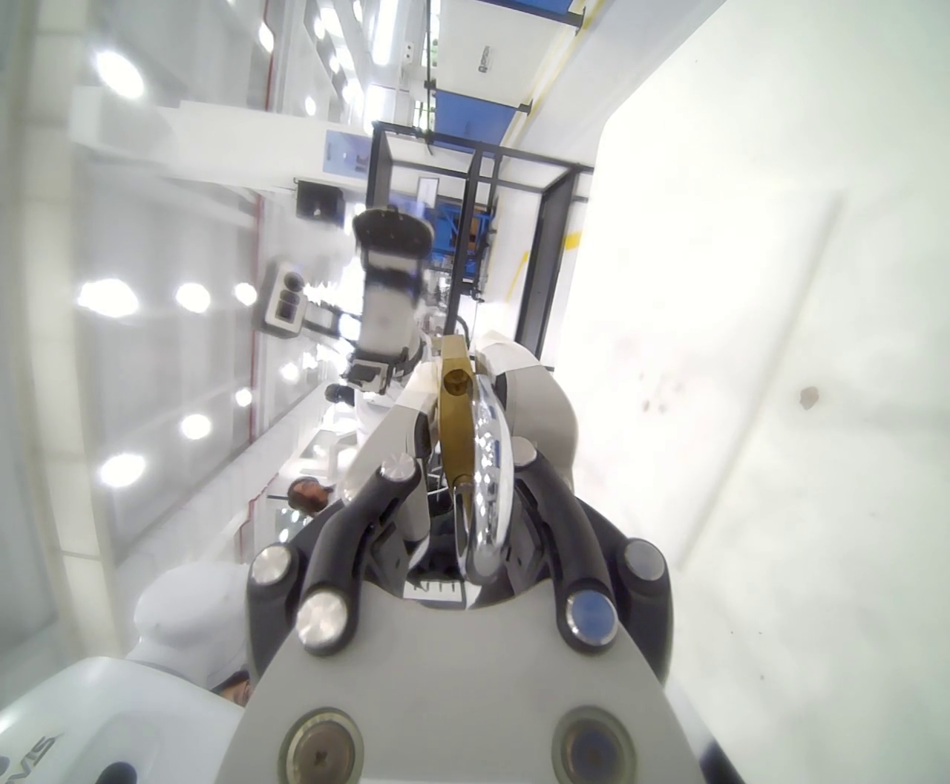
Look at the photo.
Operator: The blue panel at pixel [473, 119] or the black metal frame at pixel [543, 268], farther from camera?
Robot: blue panel
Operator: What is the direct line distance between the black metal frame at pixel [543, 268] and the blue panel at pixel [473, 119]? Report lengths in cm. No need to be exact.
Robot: 431
